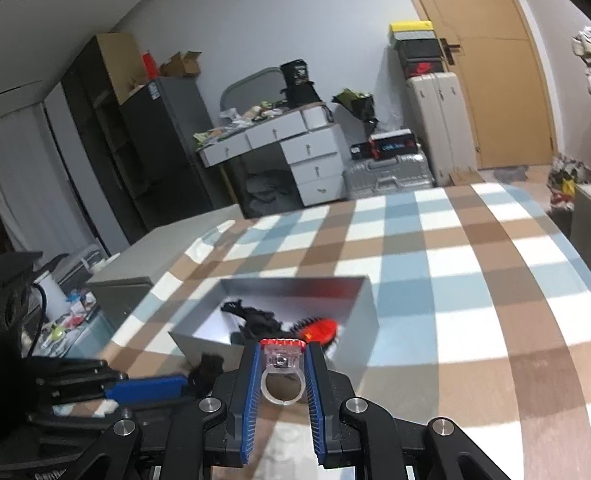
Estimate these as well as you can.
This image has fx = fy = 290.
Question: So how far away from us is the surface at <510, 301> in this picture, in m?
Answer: ~0.221 m

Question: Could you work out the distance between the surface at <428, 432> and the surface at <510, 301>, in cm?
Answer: ~24.0 cm

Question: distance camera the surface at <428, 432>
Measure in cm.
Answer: ~5.9 cm

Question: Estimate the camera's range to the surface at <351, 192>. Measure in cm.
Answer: ~152.7 cm

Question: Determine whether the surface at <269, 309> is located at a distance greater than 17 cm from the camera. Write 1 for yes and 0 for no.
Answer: 1

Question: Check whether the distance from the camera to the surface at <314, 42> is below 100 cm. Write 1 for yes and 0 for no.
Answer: 0

